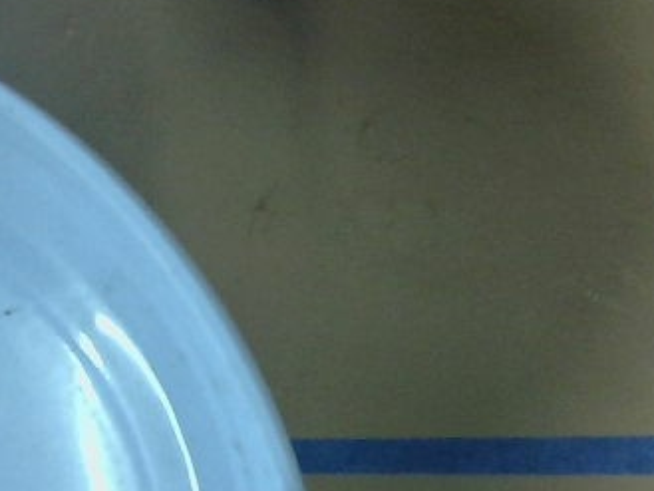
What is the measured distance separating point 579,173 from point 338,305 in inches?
2.49

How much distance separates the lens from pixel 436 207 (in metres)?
0.22

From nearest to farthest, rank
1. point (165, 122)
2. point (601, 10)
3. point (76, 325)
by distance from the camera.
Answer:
point (76, 325), point (601, 10), point (165, 122)

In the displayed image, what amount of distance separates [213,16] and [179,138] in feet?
0.10

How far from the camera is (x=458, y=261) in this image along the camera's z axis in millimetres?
223

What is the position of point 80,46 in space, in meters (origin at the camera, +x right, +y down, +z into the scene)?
(-0.061, -0.049, 0.227)

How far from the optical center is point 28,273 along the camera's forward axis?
7.25 inches

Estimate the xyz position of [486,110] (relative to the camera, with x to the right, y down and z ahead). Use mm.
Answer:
(36, -30, 215)

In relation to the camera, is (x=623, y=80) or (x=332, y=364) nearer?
(x=623, y=80)

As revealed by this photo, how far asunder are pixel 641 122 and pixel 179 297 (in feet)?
0.36

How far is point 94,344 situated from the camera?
0.18 m

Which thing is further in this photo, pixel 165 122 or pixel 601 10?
pixel 165 122

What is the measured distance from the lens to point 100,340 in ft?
0.60

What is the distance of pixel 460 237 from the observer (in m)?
0.22

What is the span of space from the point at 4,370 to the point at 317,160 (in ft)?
0.29

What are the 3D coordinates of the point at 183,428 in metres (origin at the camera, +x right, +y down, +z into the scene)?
(-0.028, 0.036, 0.179)

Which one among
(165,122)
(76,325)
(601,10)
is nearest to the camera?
(76,325)

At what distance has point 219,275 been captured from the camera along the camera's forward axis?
0.763ft

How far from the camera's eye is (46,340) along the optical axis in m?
0.19

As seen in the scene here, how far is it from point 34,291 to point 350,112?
84 millimetres

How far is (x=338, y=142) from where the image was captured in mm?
221

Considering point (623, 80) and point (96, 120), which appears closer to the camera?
point (623, 80)

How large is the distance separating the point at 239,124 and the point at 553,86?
0.07m
